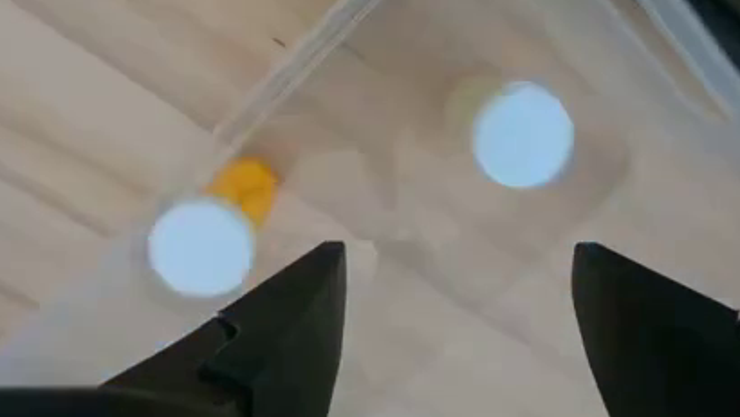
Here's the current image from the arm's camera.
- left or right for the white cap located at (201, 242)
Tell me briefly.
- left
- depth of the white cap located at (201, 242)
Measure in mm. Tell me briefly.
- Somewhere near 153 mm.
